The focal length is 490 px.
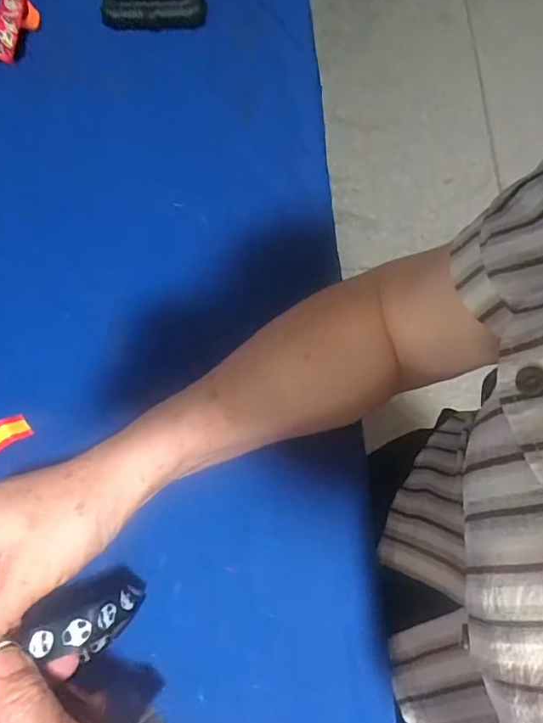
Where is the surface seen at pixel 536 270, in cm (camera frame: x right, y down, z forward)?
(12.7, -4.3, 23.3)

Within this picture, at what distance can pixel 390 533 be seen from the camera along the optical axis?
14.90 inches

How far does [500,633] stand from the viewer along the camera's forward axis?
7.71 inches

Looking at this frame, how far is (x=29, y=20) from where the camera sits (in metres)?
0.541

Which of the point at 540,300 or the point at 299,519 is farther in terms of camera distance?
the point at 299,519

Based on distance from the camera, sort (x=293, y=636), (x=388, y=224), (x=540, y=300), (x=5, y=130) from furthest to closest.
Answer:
(x=388, y=224) → (x=5, y=130) → (x=293, y=636) → (x=540, y=300)

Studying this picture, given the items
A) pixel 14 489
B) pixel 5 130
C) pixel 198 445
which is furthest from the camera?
pixel 5 130

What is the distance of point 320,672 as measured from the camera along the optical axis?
1.065ft

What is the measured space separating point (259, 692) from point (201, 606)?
68 millimetres

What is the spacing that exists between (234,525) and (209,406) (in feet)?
0.366

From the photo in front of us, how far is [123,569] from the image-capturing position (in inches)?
13.69

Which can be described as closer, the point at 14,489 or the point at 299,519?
the point at 14,489

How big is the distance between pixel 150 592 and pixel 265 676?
0.324 feet

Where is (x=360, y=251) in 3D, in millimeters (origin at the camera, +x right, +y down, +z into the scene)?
(249, -304, 1369)

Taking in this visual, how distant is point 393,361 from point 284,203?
202 millimetres

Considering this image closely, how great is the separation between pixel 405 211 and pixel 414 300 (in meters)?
1.199

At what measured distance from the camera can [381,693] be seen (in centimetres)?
32.0

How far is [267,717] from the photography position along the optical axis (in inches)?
12.32

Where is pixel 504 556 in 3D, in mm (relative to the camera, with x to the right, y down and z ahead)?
(100, 84, 203)

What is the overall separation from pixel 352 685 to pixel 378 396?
0.202m

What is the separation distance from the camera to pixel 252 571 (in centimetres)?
34.9

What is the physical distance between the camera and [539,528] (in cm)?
19.5

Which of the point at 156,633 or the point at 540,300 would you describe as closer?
the point at 540,300
